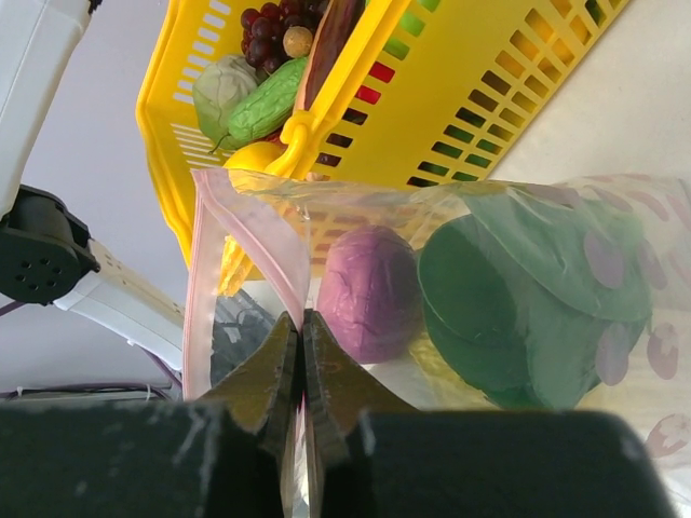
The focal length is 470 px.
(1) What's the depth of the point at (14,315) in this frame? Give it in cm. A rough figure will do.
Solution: 71 centimetres
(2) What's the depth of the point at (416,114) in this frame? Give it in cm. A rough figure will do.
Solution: 33 centimetres
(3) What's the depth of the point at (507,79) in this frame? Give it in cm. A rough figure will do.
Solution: 36 centimetres
